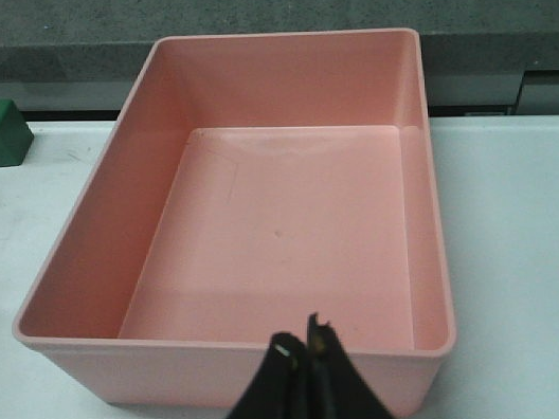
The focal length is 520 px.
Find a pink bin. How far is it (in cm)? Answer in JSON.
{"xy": [259, 195], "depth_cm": 47.9}
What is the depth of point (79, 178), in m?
0.522
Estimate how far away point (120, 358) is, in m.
0.291
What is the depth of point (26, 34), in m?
0.529
